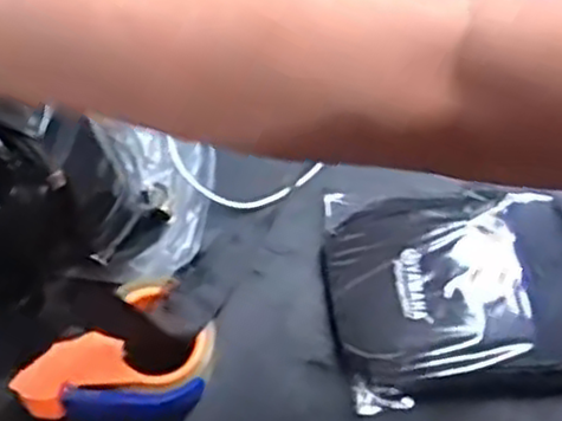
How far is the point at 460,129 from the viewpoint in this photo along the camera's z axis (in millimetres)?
361

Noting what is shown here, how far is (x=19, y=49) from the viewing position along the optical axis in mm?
346

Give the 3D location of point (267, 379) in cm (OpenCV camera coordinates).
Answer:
(-1.2, 13.9, 71.0)

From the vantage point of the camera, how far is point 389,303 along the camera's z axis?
72.8cm

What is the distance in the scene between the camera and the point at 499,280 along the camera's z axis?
2.362 ft

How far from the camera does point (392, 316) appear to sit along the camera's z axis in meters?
0.72

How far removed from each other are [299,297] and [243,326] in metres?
0.06

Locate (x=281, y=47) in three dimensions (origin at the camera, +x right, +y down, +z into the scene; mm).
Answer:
(0, -72, 352)

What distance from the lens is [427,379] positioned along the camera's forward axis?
0.71 meters

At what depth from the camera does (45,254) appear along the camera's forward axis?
650mm

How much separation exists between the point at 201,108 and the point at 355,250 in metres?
0.41

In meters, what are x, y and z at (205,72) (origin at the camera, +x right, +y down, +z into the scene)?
(-0.034, -0.062, 0.358)

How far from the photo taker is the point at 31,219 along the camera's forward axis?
621 millimetres

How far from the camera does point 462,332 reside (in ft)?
2.34

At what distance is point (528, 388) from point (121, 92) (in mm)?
492

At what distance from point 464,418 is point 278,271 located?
0.642 feet

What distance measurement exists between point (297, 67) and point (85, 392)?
15.27 inches
